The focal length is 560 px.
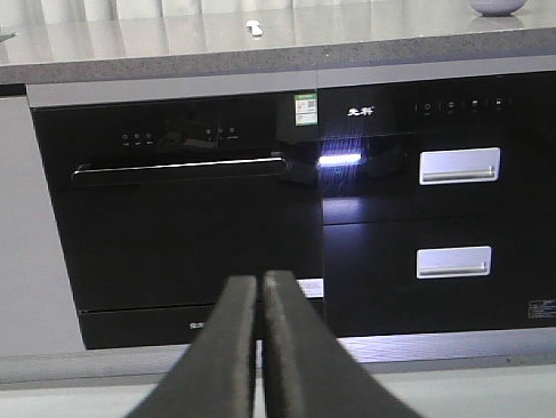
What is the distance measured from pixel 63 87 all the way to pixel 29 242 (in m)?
0.37

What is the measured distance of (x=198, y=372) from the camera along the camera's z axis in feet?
0.27

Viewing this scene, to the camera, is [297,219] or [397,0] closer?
[297,219]

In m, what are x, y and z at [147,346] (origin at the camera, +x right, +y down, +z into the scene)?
(-0.315, 0.331, 1.391)

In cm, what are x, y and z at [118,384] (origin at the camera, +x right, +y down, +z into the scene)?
(-39.7, 43.4, 143.6)

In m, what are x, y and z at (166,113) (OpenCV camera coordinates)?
(-0.227, -0.193, 1.132)

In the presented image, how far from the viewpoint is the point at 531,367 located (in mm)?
1443

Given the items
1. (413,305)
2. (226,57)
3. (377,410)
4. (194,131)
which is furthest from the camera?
(413,305)

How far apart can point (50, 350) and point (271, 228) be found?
2.025 ft

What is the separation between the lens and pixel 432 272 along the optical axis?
1322 millimetres

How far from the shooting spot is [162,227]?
4.067 ft

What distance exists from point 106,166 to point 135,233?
16.6 cm

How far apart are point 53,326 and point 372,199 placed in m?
0.80

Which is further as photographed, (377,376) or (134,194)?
(377,376)

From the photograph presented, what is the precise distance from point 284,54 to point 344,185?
0.31m

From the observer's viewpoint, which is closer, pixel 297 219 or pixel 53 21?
pixel 297 219

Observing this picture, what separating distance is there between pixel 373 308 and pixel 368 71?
0.57 metres

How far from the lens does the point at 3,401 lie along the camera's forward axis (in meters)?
1.40

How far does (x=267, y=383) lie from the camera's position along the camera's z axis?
11.3cm

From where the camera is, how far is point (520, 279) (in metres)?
1.33

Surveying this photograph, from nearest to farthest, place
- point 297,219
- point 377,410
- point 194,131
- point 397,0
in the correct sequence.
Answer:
point 377,410 < point 194,131 < point 297,219 < point 397,0

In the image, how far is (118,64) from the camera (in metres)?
1.08

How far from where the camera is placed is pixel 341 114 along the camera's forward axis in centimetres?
114.7
